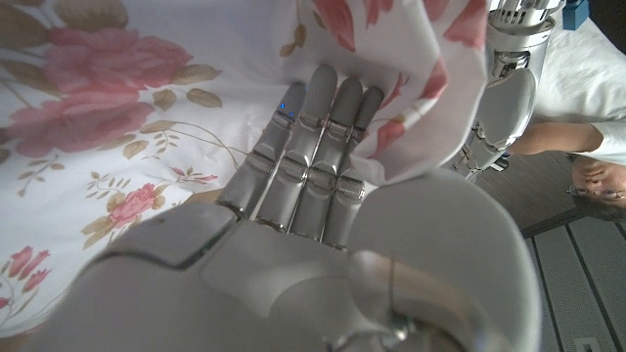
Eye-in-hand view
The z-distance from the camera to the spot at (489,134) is 0.220 m.
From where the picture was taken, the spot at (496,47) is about 0.211 m away.
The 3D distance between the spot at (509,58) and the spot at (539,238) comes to 1.982 m.
